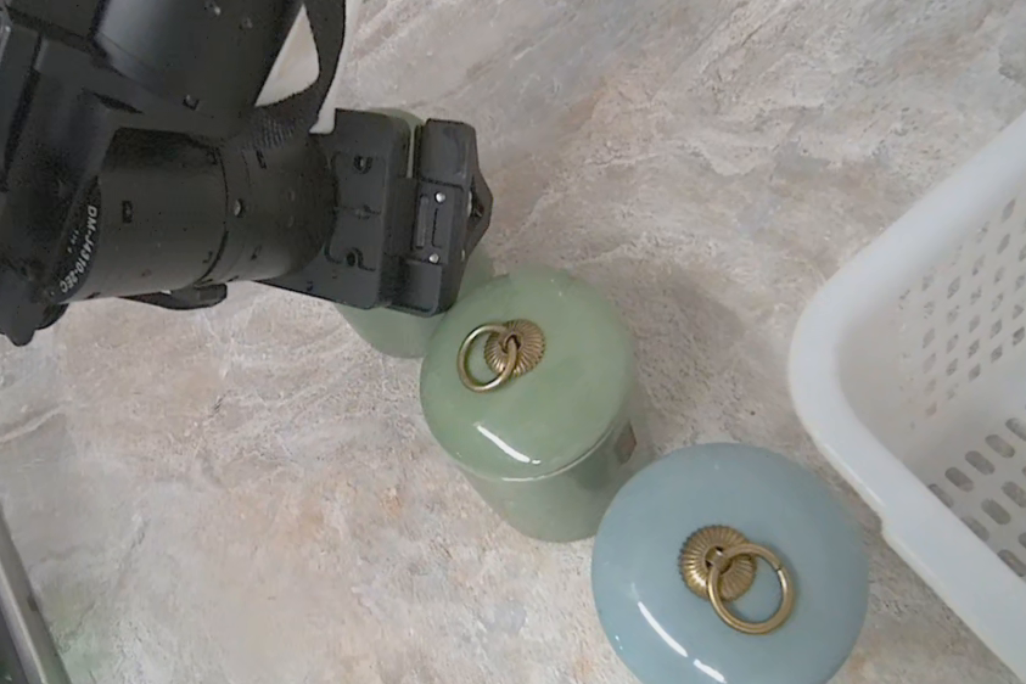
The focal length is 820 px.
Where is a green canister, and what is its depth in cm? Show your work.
Pixel: (532, 399)
Opposite edges: (465, 474), (622, 323)
Size in pixels = sqrt((622 - 465)^2 + (474 - 323)^2) = 218 px
Physical size: about 7.7 cm
Depth = focal length * physical size / size in pixels = 820 * 7.7 / 218 = 29.0 cm
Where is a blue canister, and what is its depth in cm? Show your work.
Pixel: (727, 547)
Opposite edges: (592, 581), (867, 581)
Size in pixels = 867 - 592 = 275 px
Physical size: about 8.0 cm
Depth = focal length * physical size / size in pixels = 820 * 8.0 / 275 = 23.9 cm
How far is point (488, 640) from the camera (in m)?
0.360
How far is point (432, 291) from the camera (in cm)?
33.7
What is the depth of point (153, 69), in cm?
21.1
